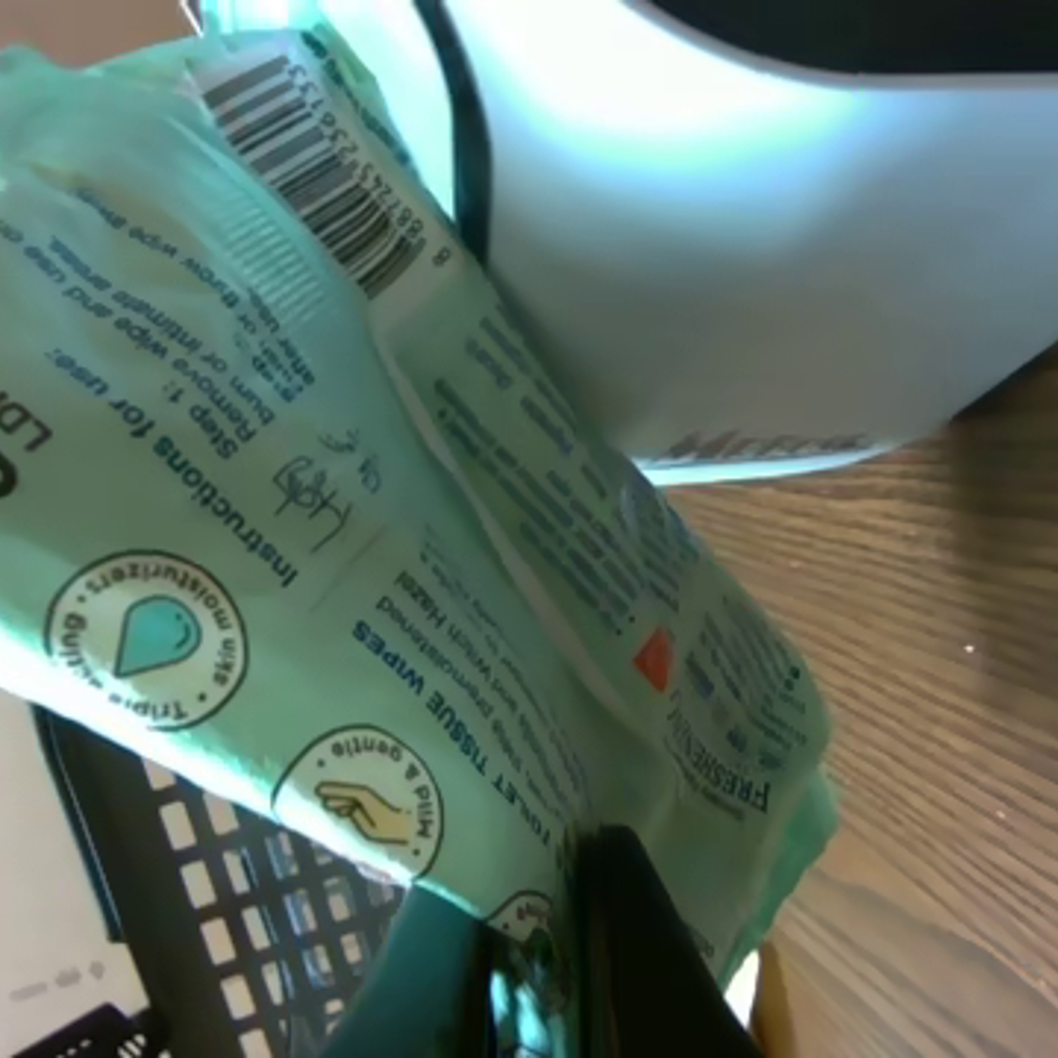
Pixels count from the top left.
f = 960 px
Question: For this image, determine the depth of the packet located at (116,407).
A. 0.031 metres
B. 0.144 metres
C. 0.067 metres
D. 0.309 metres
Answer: C

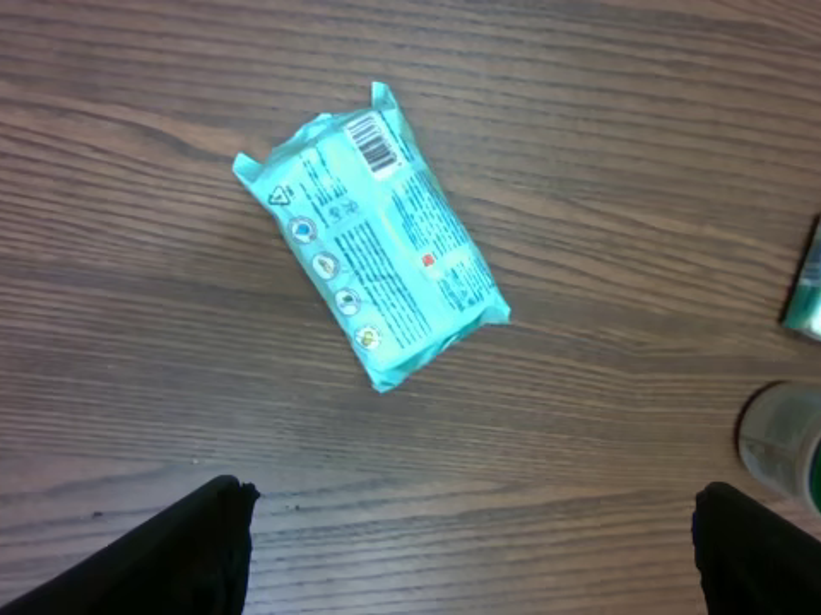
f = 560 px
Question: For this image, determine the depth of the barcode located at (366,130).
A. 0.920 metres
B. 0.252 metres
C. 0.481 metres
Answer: B

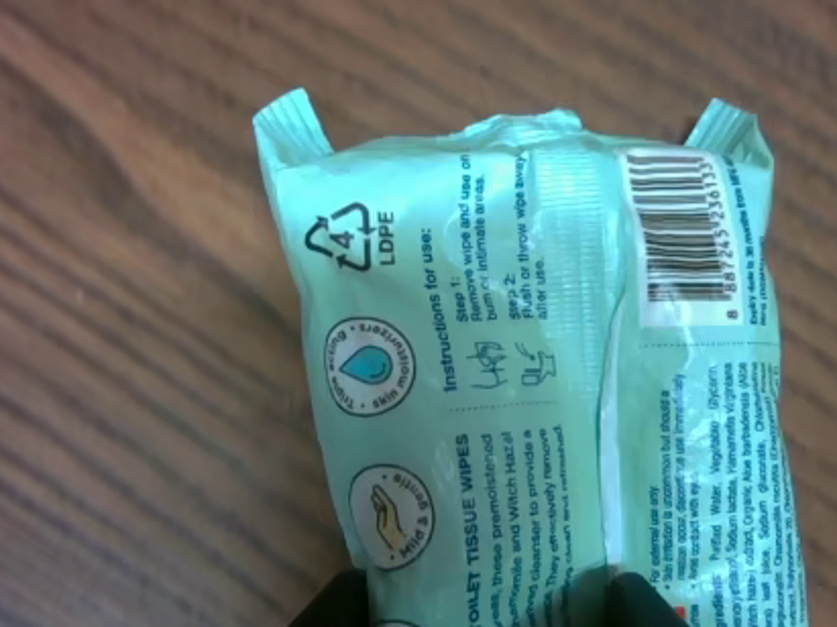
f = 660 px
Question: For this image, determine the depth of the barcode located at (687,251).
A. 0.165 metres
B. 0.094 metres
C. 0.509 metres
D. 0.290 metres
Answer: B

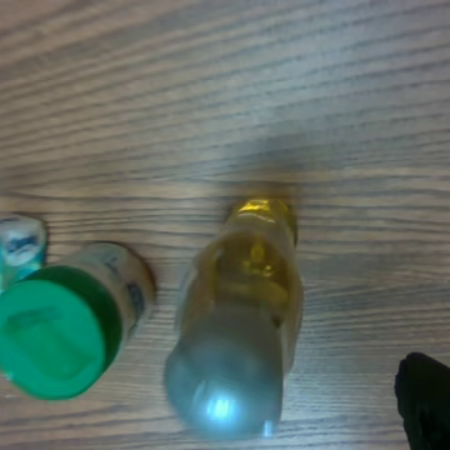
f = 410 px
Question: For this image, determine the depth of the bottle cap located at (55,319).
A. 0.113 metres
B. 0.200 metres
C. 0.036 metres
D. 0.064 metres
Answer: B

